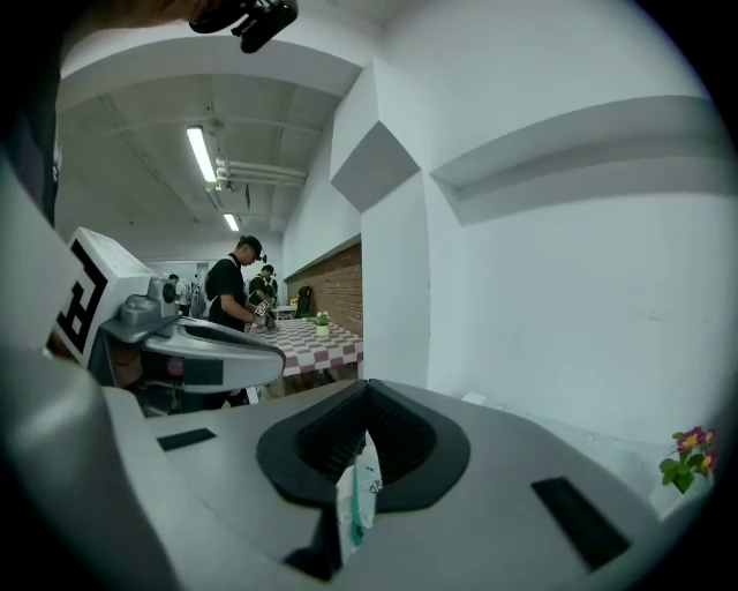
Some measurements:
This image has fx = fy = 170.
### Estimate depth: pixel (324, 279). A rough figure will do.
78 inches

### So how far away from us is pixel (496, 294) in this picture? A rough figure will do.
19 inches

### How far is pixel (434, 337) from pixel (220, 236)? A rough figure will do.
251 inches

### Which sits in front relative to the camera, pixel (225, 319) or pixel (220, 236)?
Pixel (225, 319)

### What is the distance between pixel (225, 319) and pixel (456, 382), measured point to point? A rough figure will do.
58 inches

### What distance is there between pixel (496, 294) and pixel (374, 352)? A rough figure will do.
21 inches

